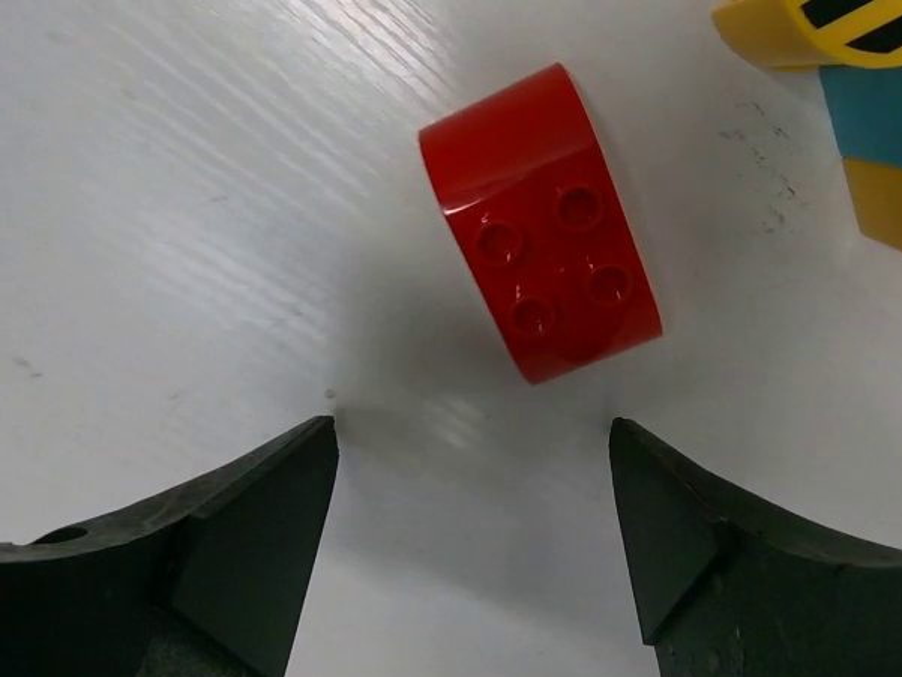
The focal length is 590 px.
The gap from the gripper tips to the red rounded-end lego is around 2.6 in.
